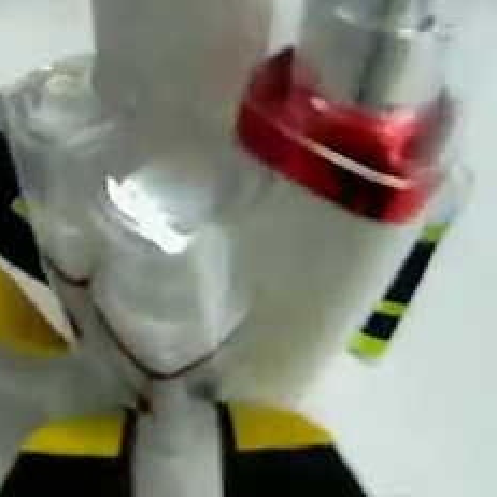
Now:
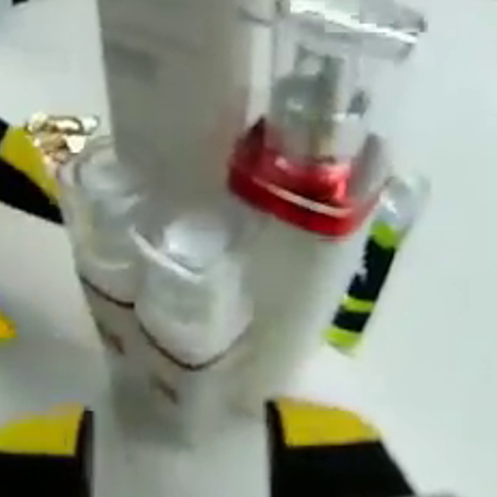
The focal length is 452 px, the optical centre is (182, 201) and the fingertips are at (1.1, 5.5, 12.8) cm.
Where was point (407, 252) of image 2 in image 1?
[446, 250]
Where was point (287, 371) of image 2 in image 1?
[296, 383]
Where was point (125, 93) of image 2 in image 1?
[109, 5]
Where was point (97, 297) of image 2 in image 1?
[60, 272]
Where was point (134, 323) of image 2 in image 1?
[91, 309]
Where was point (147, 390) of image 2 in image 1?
[117, 395]
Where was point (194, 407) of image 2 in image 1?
[170, 426]
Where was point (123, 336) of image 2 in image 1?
[82, 324]
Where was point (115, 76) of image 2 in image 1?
out of view
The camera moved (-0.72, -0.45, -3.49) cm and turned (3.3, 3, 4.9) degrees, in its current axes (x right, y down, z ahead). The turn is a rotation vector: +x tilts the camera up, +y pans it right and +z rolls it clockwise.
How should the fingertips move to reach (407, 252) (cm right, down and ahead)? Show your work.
Same point in image 1: (446, 250)
Lens distortion: too large to triangulate
Depth ≈ 24.9 cm
Right of the camera ≈ 13.7 cm
Down from the camera ≈ 3.1 cm
From the fingertips = (right, down, depth) - fingertips = (13.7, 3.1, 24.9) - (1.1, 5.5, 12.8) = (12.6, -2.4, 12.1) cm
Between the fingers? no
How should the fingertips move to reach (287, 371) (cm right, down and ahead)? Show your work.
Same point in image 1: (296, 383)
Lens distortion: significant, but it mostly cancels in the depth
With the camera's turn undone = (296, 383) rotated by (-3.3, -3, -4.9) degrees = (290, 402)
Disparity in y = 402 - 371 = 31 px
Pixels from centre = 402 - 201 = 201 px
Depth = (focal length × move down - pixels from centre × move ahead) / disparity = (452 × (-0.45) - 201 × (-3.49)) / 31 = (-203.4 - (-701.49)) / 31 = 498.09 / 31 = 16.1 cm
Right of the camera ≈ 4.0 cm
Down from the camera ≈ 6.5 cm
From the fingertips = (right, down, depth) - fingertips = (4.0, 6.5, 16.1) - (1.1, 5.5, 12.8) = (2.9, 1.0, 3.3) cm
Between the fingers? no
